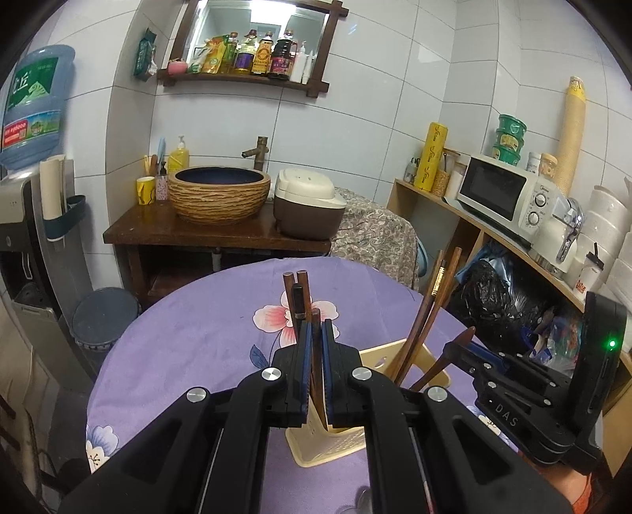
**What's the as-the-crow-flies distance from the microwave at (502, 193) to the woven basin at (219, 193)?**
Somewhere around 101.9 cm.

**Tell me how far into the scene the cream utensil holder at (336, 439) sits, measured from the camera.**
Roughly 15.1 cm.

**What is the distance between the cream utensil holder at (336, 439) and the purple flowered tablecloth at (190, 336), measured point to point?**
I get 30.4 cm.

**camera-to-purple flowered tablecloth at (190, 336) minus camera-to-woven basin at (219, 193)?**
That's about -30.6 cm.

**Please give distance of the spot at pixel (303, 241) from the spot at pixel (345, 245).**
Straight line: 16.0 cm.

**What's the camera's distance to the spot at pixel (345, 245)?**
83.9 cm or so.

